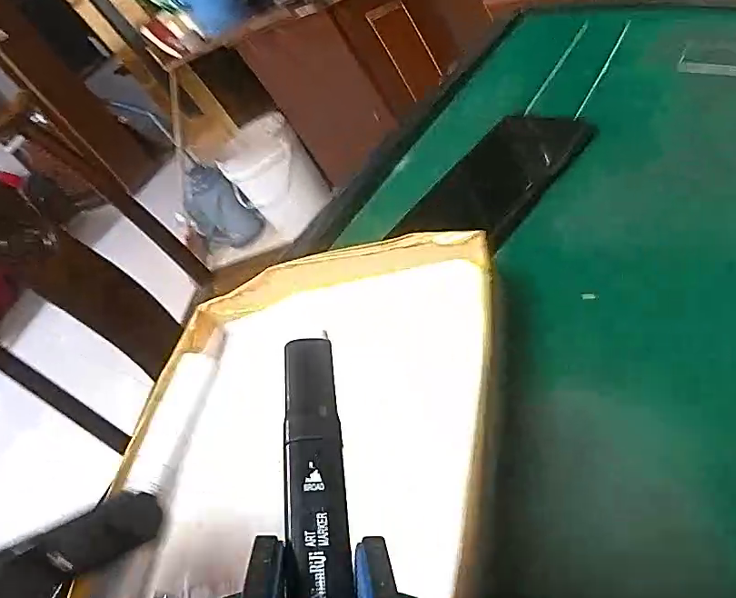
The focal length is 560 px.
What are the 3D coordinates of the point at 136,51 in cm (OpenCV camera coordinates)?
(-87.8, -103.1, 194.9)

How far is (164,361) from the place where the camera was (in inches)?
34.30

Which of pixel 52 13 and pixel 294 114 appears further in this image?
pixel 52 13

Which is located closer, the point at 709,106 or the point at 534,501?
the point at 534,501

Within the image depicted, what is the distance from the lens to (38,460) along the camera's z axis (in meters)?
1.95

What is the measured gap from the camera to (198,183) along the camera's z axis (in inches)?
81.21

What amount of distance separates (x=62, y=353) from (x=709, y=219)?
2.82m

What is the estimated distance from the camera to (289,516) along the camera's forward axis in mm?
115

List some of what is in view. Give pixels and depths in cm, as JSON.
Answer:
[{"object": "green desk", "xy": [641, 175], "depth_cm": 30.5}, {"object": "black marker", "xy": [323, 568], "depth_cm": 10.6}, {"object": "flat black slab", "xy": [505, 166], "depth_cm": 35.6}]

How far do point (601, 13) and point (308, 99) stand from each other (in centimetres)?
122.8

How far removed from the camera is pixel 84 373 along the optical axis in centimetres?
222.1

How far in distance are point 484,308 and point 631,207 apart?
13.3cm

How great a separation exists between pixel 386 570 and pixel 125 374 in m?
2.15

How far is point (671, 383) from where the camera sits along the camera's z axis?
0.692ft

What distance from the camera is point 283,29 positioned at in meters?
1.41

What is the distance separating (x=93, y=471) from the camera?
5.603ft

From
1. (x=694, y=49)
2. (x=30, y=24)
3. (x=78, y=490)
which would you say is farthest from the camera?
(x=30, y=24)

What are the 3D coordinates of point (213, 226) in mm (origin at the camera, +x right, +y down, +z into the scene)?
(-595, -295, 2121)
